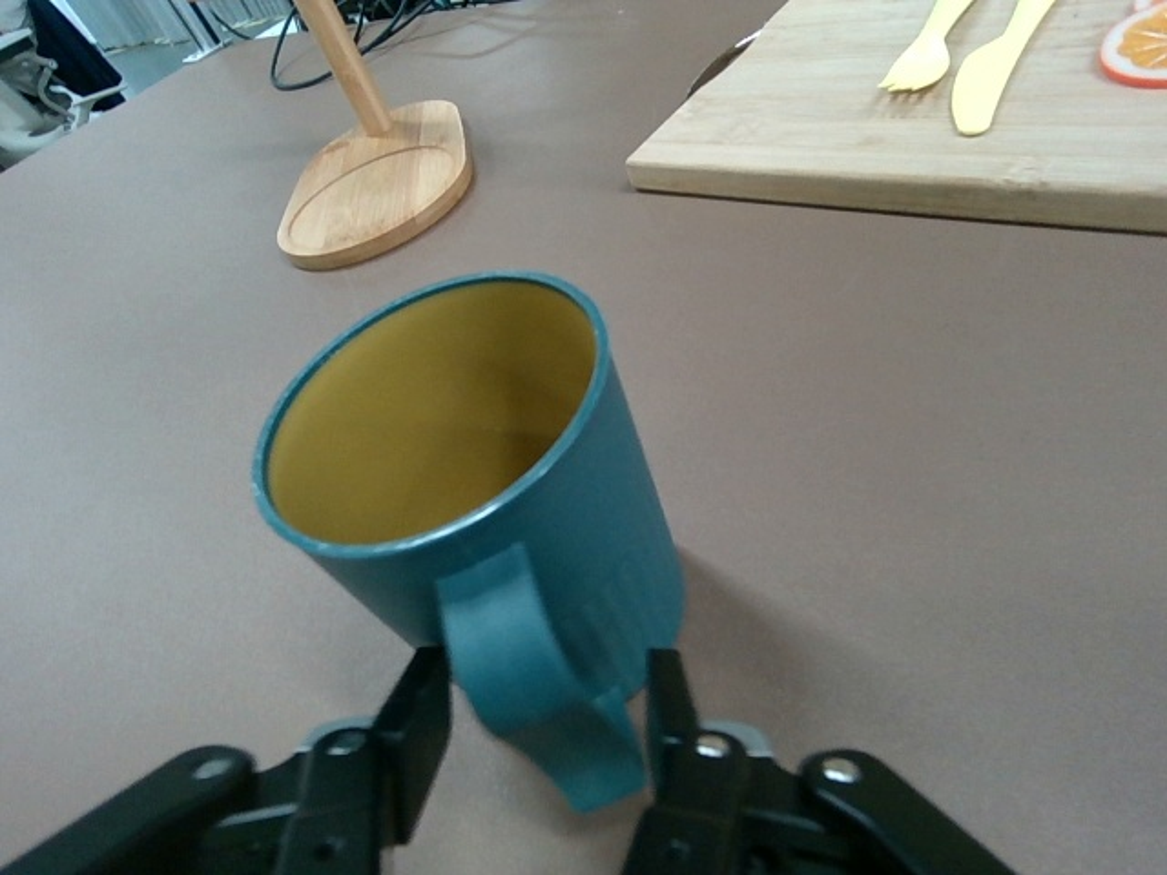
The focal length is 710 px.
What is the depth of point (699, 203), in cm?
35.4
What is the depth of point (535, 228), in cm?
38.8
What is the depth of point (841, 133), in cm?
32.5
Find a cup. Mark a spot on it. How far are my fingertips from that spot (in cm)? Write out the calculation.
Where the fingertips would meet: at (544, 712), depth ≈ 16.4 cm
Cup: at (451, 456), depth ≈ 19.9 cm
Forward = object depth - fingertip depth = 19.9 - 16.4 = 3.5 cm
Right of the fingertips ≈ -2.8 cm
Down from the fingertips ≈ -5.9 cm
Distance = sqrt(forward^2 + right^2 + down^2) = sqrt(3.5^2 + (-2.8)^2 + (-5.9)^2) = 7.4 cm
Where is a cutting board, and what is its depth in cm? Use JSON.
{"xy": [795, 126], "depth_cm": 34.2}
